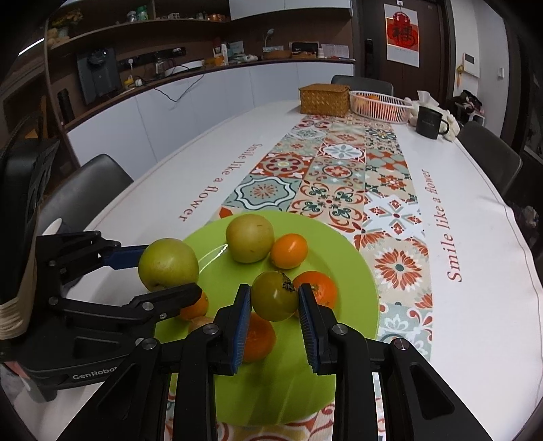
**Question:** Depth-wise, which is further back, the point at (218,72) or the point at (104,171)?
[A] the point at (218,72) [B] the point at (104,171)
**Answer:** [A]

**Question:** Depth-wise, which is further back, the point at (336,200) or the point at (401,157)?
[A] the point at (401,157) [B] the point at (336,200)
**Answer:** [A]

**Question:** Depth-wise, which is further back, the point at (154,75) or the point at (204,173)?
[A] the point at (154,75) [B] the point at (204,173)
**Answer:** [A]

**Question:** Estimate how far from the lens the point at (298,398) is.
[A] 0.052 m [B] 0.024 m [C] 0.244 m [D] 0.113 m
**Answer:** [D]

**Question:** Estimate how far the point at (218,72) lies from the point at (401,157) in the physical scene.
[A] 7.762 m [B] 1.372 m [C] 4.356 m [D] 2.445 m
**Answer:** [B]

